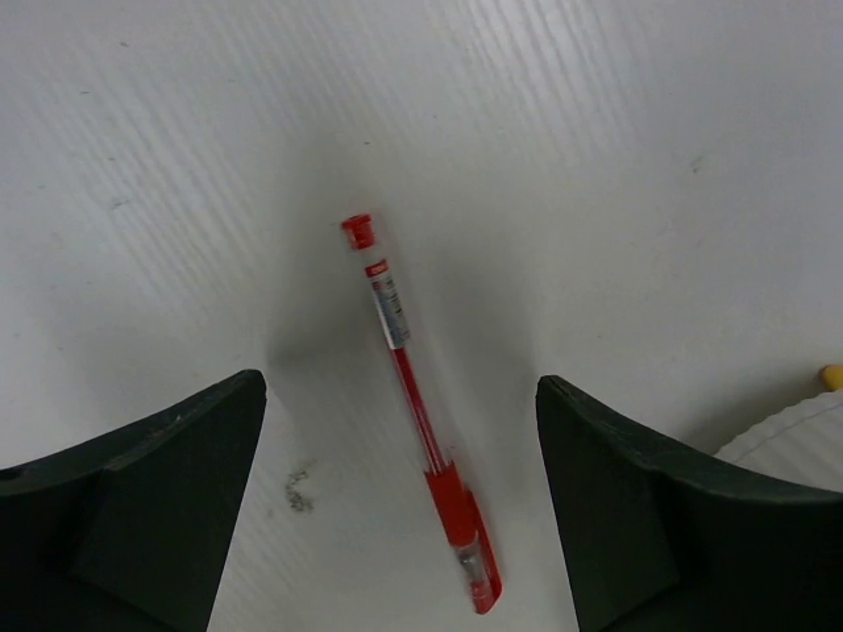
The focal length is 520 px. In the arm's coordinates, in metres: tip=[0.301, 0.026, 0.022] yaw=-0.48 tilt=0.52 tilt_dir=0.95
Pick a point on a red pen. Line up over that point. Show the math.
Red pen: at (455, 500)
Where the gripper would land: (396, 378)
Error right in the image ≈ 0.019 m
Error up in the image ≈ -0.044 m
Image right, in the arm's axes = (cos(yaw), sin(yaw)) = (cos(-0.48), sin(-0.48)) = (0.887, -0.462)
Image up, in the arm's axes = (-sin(yaw), cos(yaw)) = (0.462, 0.887)
Move = error right · image right + error up · image up = 0.019 · (0.887, -0.462) + (-0.044) · (0.462, 0.887) = (-0.003, -0.048) m
Target = tip + move = (0.301, 0.026) + (-0.003, -0.048) = (0.298, -0.022) m
Distance to move = √((-0.003)² + (-0.048)²) = 0.048 m
Lined up before the move (within 0.02 m)? 0.048 ≥ 0.02, so no
